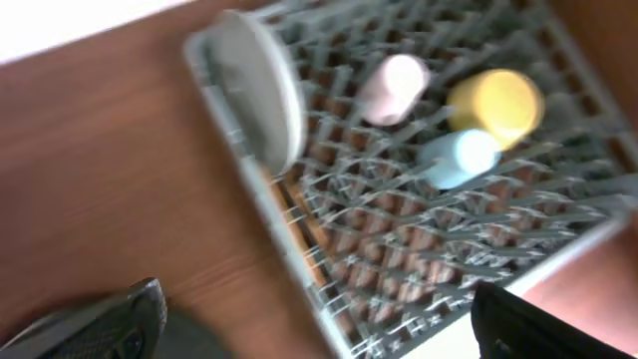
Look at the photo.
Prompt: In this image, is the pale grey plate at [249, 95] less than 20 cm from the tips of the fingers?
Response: no

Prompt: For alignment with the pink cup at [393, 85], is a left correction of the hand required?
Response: no

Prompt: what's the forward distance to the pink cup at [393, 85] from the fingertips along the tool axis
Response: The approach-axis offset between the TCP and the pink cup at [393, 85] is 340 mm.

